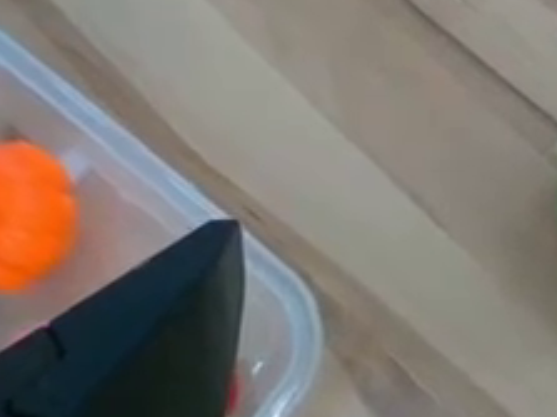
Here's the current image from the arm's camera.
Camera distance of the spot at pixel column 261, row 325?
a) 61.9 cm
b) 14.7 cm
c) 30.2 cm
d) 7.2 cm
c
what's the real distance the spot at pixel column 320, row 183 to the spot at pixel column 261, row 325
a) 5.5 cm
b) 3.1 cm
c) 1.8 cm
a
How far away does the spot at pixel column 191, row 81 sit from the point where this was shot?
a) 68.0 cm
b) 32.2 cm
b
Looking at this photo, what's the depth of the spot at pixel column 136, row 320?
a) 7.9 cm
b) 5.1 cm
a
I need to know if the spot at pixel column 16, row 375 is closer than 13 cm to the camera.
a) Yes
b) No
a
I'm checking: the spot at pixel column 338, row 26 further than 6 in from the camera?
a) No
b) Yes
b
